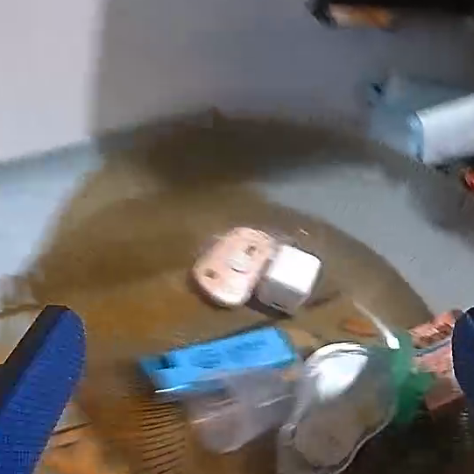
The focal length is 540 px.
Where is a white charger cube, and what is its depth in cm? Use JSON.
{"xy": [292, 279], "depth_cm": 30.8}
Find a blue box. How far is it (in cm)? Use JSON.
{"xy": [222, 362], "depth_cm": 25.7}
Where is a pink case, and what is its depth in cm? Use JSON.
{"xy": [230, 265], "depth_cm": 32.5}
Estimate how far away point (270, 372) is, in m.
0.254
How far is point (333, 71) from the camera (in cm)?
47.2
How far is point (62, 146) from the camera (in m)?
0.369
